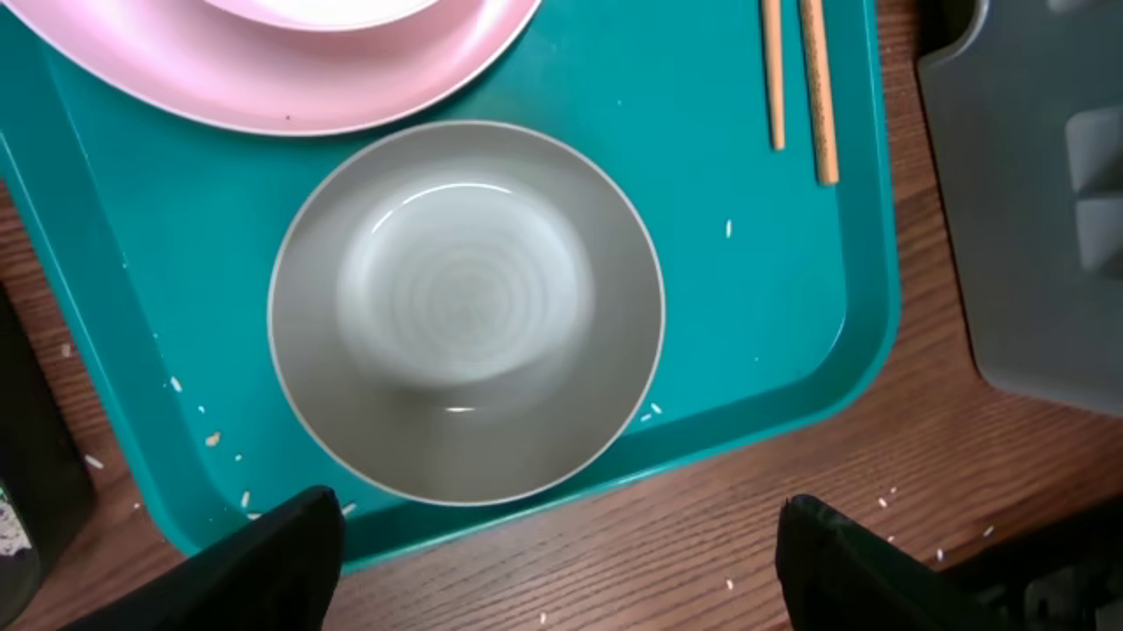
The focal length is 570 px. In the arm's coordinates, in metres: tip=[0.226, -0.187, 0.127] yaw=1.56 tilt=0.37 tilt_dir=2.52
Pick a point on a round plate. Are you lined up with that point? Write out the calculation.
Round plate: pixel (465, 290)
Where the gripper would land: (487, 351)
Error right in the picture ≈ -0.008 m
Error up in the picture ≈ 0.024 m
Picture right, in the arm's axes = (cos(yaw), sin(yaw)) = (cos(1.56), sin(1.56)) = (0.011, 1.000)
Picture up, in the arm's axes = (-sin(yaw), cos(yaw)) = (-1.000, 0.011)
Move = error right × picture right + error up × picture up = -0.008 × (0.011, 1.000) + 0.024 × (-1.000, 0.011) = (-0.024, -0.008) m
Goal = tip + move = (0.226, -0.187) + (-0.024, -0.008) = (0.202, -0.195) m
Distance to move = √((-0.024)² + (-0.008)²) = 0.025 m
Lined up (within 0.02 m)? 0.025 ≥ 0.02, so no
